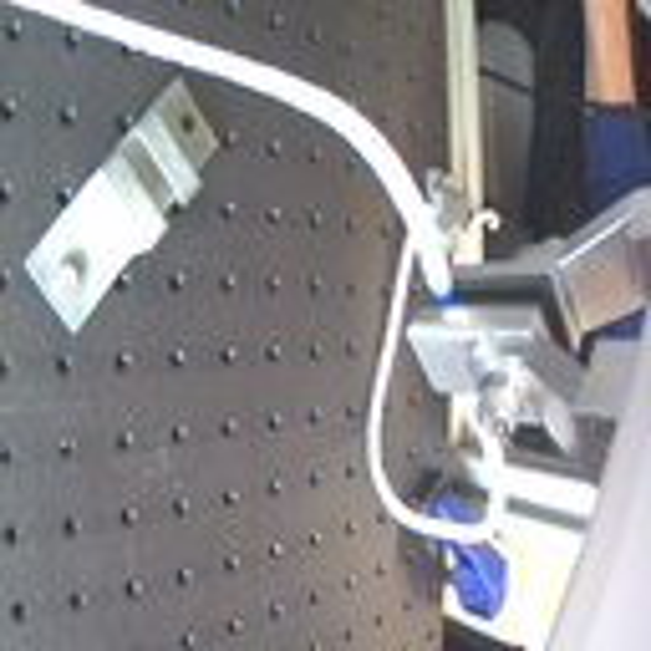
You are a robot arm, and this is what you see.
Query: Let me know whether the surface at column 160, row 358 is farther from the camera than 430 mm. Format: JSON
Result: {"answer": false}
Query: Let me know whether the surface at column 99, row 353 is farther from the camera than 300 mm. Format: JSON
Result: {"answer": false}
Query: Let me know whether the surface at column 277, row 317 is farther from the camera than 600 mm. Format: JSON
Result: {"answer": false}
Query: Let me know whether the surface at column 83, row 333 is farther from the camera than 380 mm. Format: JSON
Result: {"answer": false}
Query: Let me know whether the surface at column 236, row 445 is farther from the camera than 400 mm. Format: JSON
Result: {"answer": false}
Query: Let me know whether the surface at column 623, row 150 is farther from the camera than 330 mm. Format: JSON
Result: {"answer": true}
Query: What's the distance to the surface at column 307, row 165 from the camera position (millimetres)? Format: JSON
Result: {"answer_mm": 271}
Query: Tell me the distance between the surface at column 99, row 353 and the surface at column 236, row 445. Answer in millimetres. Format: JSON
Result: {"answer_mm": 74}
